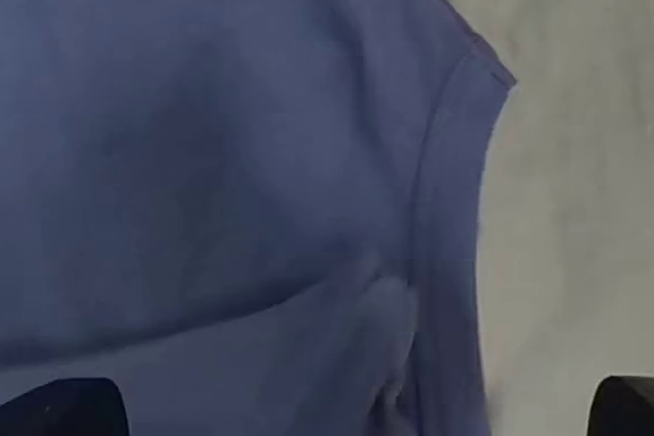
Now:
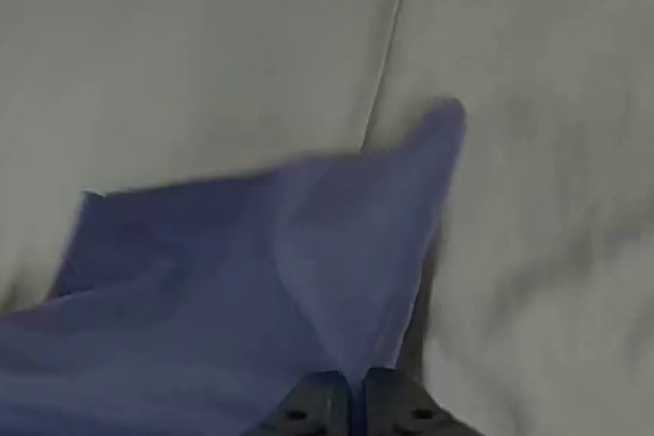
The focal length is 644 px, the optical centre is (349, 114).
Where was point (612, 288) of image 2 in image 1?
out of view
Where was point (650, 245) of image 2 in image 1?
out of view
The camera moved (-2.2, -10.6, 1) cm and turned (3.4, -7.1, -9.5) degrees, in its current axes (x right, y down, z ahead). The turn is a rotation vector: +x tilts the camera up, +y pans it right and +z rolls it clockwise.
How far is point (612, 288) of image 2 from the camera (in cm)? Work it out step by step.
Same point in image 1: out of view, so can't triangulate
Depth ≈ 21.8 cm
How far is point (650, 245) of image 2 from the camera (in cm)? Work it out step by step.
Same point in image 1: out of view, so can't triangulate
Depth ≈ 22.5 cm
